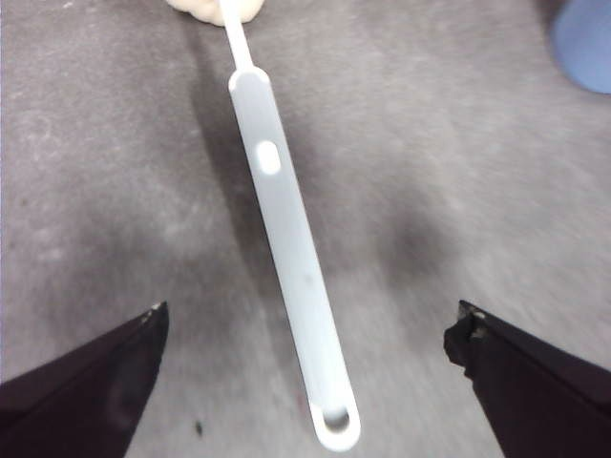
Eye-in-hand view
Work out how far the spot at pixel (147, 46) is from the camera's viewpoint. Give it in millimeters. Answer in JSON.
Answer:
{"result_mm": 216}
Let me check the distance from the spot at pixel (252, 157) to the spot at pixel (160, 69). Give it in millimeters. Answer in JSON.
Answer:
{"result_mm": 70}
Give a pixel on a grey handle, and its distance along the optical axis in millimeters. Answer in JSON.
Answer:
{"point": [291, 249], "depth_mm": 186}
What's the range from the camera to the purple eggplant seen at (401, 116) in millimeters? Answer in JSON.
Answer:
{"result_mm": null}
